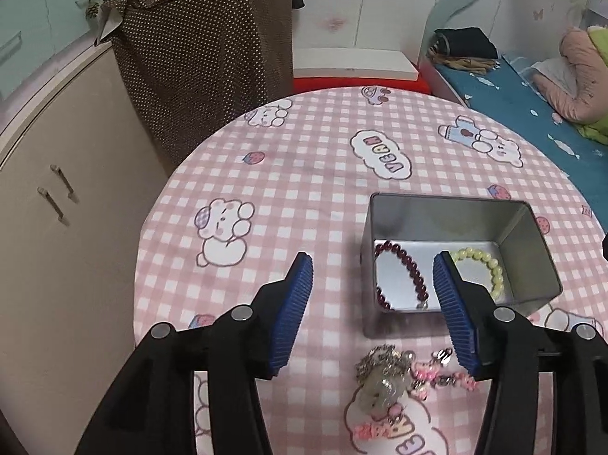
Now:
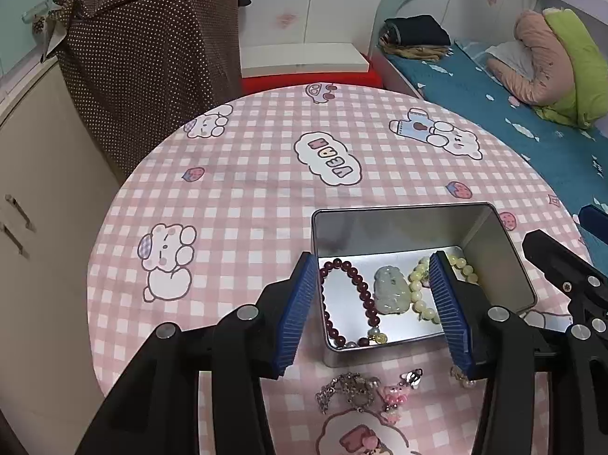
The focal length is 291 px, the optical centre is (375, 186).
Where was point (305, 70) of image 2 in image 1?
[354, 74]
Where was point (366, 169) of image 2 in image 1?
[416, 167]
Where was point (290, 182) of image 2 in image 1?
[345, 172]
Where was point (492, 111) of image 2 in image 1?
[535, 126]
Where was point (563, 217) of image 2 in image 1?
[594, 227]
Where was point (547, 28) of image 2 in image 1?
[591, 46]
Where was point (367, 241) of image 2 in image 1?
[414, 229]
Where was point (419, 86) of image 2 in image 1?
[466, 97]
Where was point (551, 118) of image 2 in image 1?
[592, 136]
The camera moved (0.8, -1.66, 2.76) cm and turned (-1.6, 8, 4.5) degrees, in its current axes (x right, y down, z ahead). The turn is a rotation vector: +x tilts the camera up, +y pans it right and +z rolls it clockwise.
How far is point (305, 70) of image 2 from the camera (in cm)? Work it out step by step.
In image 1: (354, 74)
Lens distortion: too large to triangulate
Depth by eye ≈ 123.6 cm
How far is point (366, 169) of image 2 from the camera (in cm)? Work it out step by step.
In image 1: (416, 167)
Lens distortion: small
With the camera's turn undone = (416, 167) rotated by (1.6, -8, -4.5) degrees = (373, 157)
Shift in y = 157 - 169 = -12 px
Pixels from centre = 157 - 186 = -29 px
Depth = (focal length × move down - pixels from centre × move ahead) / shift = (291 × (-1.66) - (-29) × 2.76) / (-12) = (-483.06 - (-80.04)) / (-12) = -403.02 / (-12) = 33.6 cm
